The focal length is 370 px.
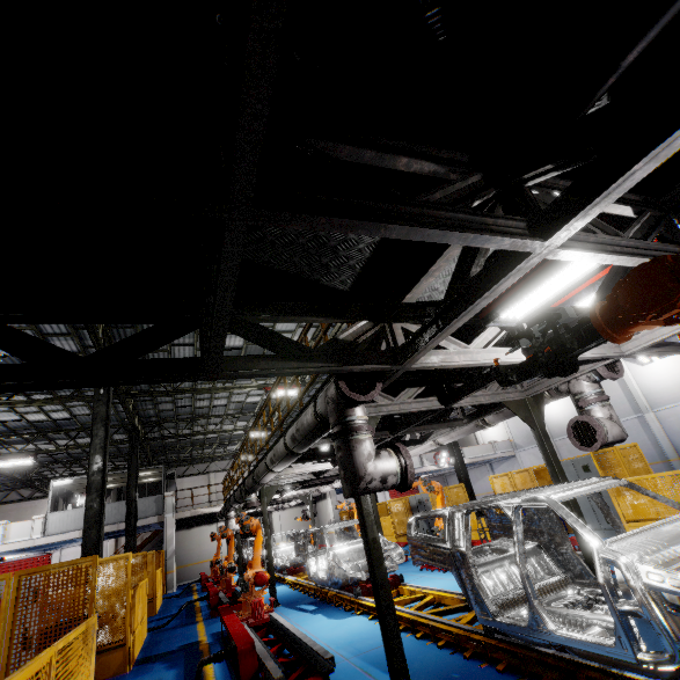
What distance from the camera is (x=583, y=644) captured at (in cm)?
344

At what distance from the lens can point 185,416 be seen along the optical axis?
2239 centimetres

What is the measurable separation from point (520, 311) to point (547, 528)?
3.65 meters

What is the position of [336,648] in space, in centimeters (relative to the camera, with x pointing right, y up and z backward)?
(-6, -543, -649)

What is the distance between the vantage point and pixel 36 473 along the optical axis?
87.1 ft

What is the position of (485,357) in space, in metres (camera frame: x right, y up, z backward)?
(1.85, -0.22, -4.70)

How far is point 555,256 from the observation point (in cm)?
262

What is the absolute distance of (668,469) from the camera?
2336 centimetres

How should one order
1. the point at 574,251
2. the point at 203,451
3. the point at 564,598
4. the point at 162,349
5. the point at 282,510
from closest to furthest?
the point at 574,251 → the point at 564,598 → the point at 162,349 → the point at 282,510 → the point at 203,451

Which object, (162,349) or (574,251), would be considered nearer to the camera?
(574,251)

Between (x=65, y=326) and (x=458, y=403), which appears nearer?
(x=458, y=403)

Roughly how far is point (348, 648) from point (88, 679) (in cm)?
387

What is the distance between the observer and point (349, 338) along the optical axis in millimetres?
4055

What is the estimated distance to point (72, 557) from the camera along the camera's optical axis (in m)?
29.3

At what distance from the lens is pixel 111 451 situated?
1023 inches

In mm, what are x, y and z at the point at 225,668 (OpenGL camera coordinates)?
(-2074, -5958, -6665)

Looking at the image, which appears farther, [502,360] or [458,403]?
[458,403]

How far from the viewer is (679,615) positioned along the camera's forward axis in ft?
9.82

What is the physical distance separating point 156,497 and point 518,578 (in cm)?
2357

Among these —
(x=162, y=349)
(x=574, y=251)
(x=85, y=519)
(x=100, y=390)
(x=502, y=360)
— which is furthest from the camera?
(x=162, y=349)

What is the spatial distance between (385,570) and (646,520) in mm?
7542

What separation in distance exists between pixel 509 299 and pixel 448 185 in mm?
2360

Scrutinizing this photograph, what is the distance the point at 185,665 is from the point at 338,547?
4.12m
